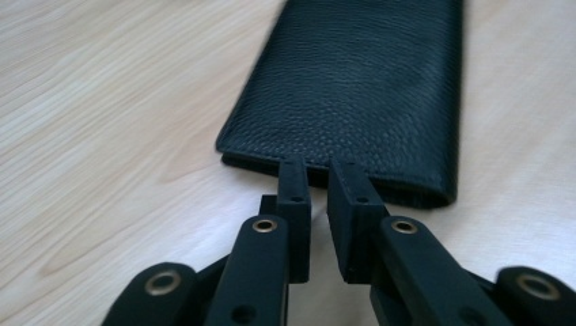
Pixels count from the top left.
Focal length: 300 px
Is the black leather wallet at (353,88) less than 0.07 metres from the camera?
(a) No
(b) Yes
(a)
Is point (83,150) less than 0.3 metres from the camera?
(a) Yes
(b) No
(a)
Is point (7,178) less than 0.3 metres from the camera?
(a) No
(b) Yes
(b)
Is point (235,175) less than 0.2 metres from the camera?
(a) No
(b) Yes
(b)
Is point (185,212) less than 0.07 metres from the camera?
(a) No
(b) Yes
(a)
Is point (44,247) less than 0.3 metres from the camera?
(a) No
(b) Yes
(b)
